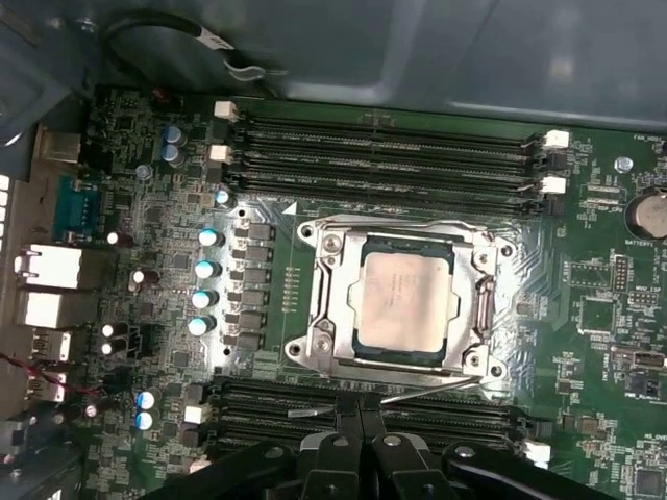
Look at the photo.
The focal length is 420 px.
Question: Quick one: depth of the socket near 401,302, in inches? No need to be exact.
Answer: Close to 7 inches.

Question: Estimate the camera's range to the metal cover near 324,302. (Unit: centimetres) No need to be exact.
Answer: Roughly 19 centimetres.

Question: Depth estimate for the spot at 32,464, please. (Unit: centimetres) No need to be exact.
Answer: Close to 18 centimetres.

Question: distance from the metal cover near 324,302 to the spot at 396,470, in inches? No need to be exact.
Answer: Best guess: 4 inches.

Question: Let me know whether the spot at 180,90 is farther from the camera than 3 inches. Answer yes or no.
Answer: Yes

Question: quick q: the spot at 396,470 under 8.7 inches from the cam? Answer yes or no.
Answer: Yes

